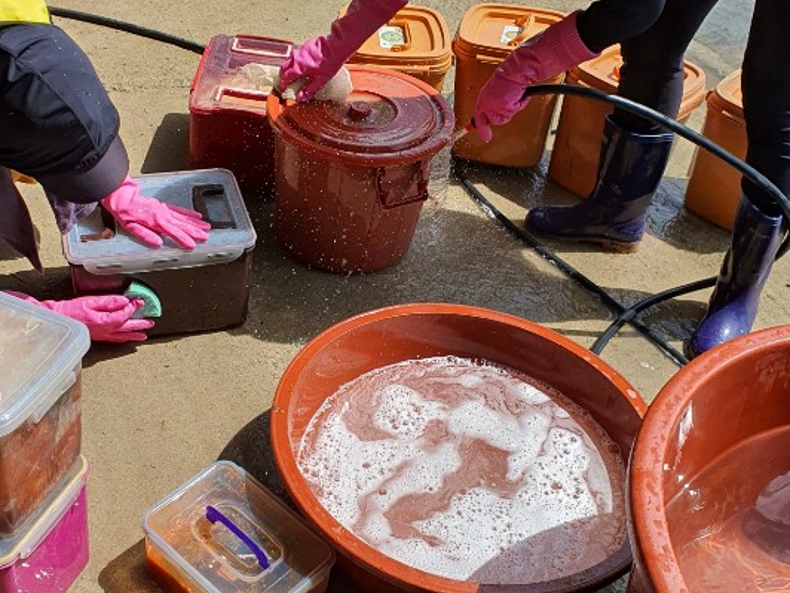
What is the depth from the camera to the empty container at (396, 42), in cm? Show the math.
Edges: (362, 44), (448, 71)
Actual size parallel to the image plane ≈ 27.1 cm
Size in pixels = √((448 − 362)² + (71 − 44)²) = 90 px
Focal length ≈ 1030 px
Depth = focal length × actual size / size in pixels = 1030 × 27.1 / 90 = 310.1 cm
